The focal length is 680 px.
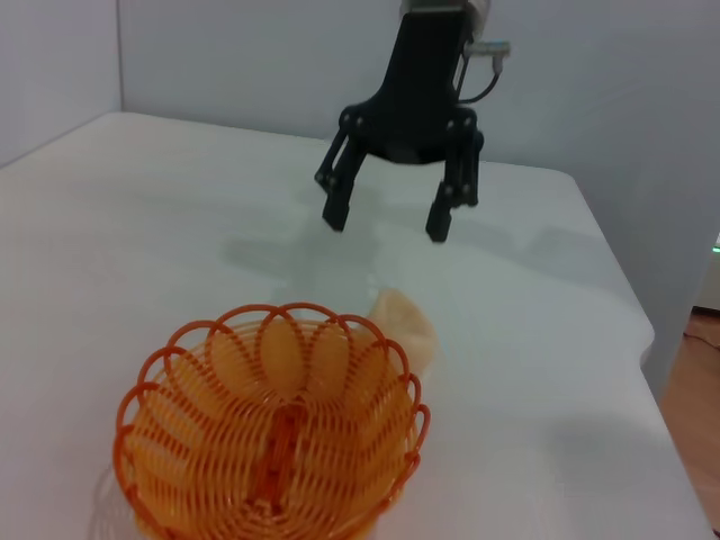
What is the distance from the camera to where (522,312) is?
51.9 cm

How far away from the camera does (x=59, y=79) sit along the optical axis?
29.01 inches

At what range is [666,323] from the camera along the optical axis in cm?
92.3

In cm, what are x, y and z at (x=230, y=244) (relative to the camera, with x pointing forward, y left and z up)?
(57.3, 10.2, 2.4)

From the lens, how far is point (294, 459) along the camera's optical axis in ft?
1.069

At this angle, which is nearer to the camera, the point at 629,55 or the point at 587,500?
the point at 587,500

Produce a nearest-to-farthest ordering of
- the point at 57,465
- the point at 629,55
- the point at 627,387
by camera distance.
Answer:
1. the point at 57,465
2. the point at 627,387
3. the point at 629,55

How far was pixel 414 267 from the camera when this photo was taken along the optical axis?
57.1 cm

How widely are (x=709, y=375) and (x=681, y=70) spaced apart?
3.168ft

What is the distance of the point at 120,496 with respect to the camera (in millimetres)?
320

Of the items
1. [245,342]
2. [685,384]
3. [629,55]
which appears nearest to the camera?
[245,342]

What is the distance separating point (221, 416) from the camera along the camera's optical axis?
13.66 inches

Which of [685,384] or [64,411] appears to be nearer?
[64,411]

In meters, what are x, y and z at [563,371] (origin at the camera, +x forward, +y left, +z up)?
(0.453, -0.138, -0.065)

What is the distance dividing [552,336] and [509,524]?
0.191 metres

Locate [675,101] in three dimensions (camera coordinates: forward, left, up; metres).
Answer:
(0.800, -0.373, 0.198)

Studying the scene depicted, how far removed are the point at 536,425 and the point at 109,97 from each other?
68.7 centimetres

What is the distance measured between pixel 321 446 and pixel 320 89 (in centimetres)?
60.1

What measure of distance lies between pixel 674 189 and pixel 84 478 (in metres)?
0.759

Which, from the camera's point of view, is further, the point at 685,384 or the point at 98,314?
the point at 685,384

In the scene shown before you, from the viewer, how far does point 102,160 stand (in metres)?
0.725

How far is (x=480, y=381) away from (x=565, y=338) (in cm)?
9.5

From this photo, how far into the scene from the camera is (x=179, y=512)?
288mm
